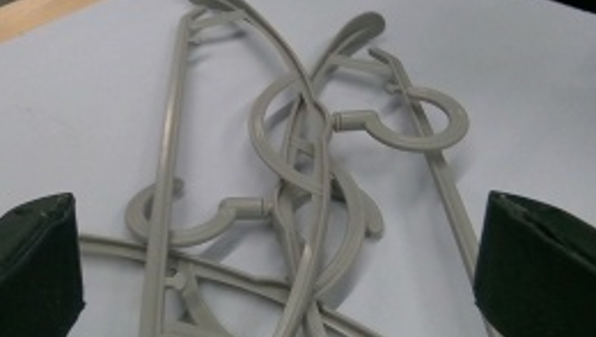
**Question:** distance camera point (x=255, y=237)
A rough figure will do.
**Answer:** 0.29 m

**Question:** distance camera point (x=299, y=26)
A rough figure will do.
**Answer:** 0.45 m

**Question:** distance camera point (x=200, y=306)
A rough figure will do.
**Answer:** 0.24 m

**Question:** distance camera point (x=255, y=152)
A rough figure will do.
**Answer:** 0.33 m

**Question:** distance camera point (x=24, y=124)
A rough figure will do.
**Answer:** 0.33 m

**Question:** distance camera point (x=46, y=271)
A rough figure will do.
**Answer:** 0.08 m

